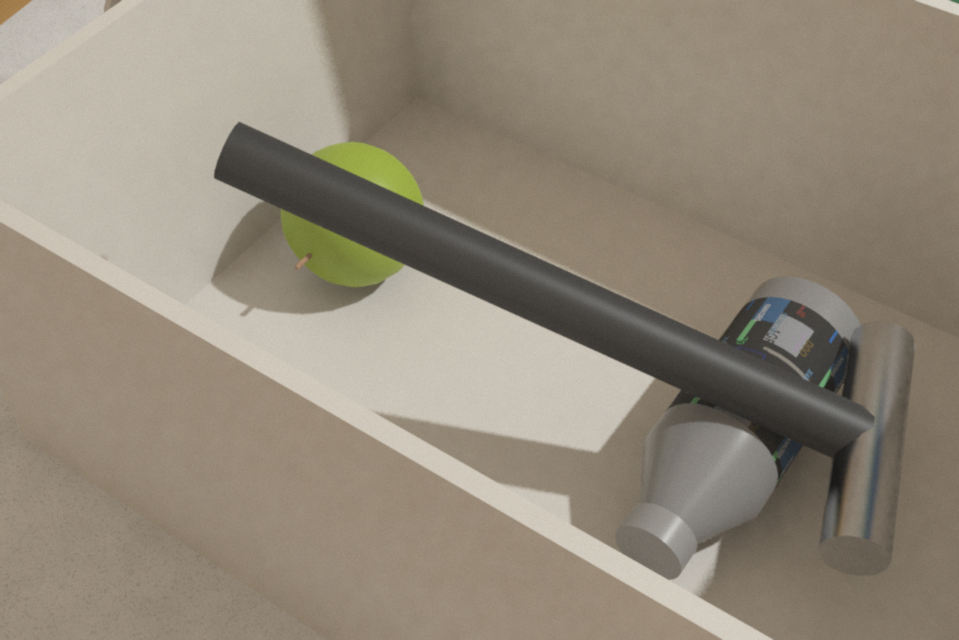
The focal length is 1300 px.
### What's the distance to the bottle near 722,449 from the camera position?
roughly 20.3 inches

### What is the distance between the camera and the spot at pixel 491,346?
roughly 24.5 inches

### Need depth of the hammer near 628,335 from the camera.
roughly 20.0 inches

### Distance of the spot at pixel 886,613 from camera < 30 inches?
yes

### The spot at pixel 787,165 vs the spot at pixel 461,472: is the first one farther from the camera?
yes

